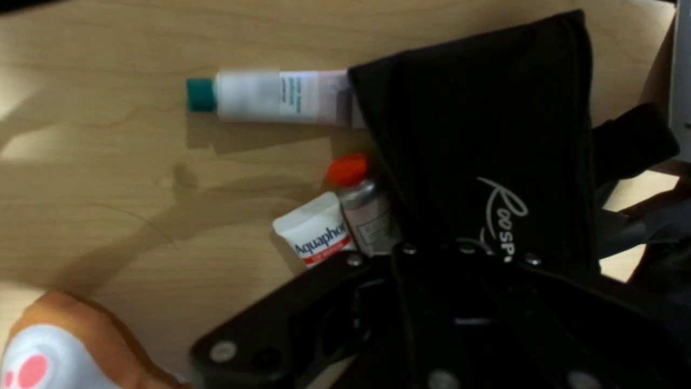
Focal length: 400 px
Which of these is tinier in real life, the orange-red cap near 346,173 or the green cap near 200,85?
a: the green cap
b: the orange-red cap
Answer: a: the green cap
is the green cap near 200,85 left or right of the plush dog toy in this picture?
a: right
b: left
Answer: a: right
On the screen, which way vertically is the orange-red cap near 346,173 from the plush dog toy? Up or down?
a: up
b: down
Answer: a: up
Image-space vertical direction needed to move the green cap near 200,85 onto the plush dog toy: up or down?
a: up
b: down
Answer: b: down
To get to the green cap near 200,85, must the tube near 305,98 move right or left in the picture?
a: right
b: left
Answer: b: left
where is the orange-red cap near 346,173 relative to the tube near 305,98 in camera left/right, up/down, forward/back terms?
a: 2 centimetres right, then 3 centimetres down, then 2 centimetres forward
b: 2 centimetres right, then 3 centimetres up, then 2 centimetres forward
Answer: a: 2 centimetres right, then 3 centimetres down, then 2 centimetres forward
